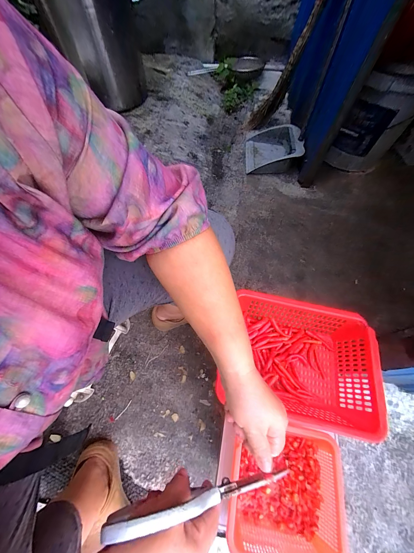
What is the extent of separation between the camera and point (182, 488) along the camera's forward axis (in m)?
0.219

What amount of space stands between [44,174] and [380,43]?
99.7cm

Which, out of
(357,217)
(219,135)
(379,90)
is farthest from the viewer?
(219,135)

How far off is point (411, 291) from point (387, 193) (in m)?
0.476

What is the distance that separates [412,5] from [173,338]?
1.086 metres

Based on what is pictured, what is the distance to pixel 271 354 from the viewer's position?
1.573 ft

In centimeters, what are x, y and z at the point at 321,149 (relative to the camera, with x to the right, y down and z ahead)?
(49.0, -54.1, 94.2)

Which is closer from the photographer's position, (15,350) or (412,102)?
(15,350)

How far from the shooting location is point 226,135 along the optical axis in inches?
48.95

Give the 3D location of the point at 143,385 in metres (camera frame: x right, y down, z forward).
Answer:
(-0.187, 0.320, 0.644)

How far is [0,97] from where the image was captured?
0.118 metres

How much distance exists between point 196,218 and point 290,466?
46.0 cm

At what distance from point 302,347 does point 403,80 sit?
98.0 centimetres

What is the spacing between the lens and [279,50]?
4.259 ft

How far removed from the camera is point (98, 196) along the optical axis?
0.622 feet

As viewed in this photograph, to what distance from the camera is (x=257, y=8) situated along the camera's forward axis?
122.6 centimetres

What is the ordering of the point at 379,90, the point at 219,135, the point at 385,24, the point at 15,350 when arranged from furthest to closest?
the point at 219,135
the point at 379,90
the point at 385,24
the point at 15,350

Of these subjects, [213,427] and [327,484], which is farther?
[213,427]

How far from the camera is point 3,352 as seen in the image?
17.1 cm

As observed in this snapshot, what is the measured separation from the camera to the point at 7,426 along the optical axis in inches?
6.83

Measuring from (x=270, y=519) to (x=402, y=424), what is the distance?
1.660ft

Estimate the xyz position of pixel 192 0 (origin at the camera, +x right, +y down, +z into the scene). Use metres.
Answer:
(-0.086, -1.583, 1.265)

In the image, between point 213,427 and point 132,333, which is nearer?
point 213,427
